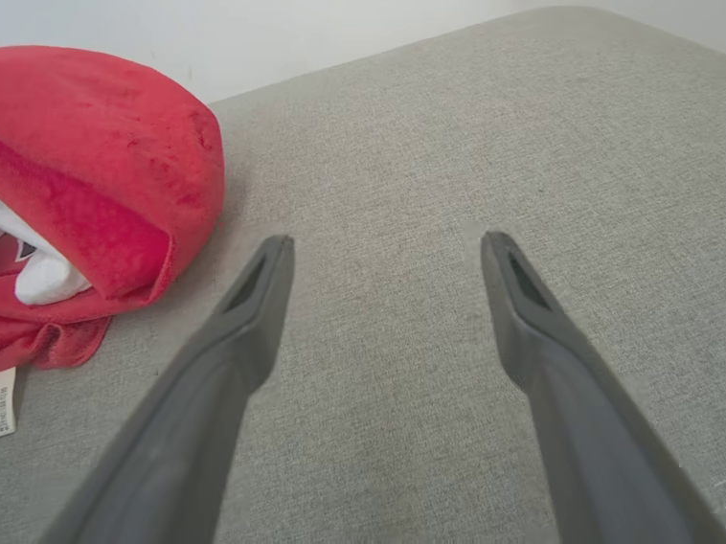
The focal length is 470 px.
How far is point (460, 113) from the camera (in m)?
0.332
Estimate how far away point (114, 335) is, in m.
0.241
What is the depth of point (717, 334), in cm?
18.7
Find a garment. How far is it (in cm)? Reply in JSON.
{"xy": [17, 149], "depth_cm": 20.4}
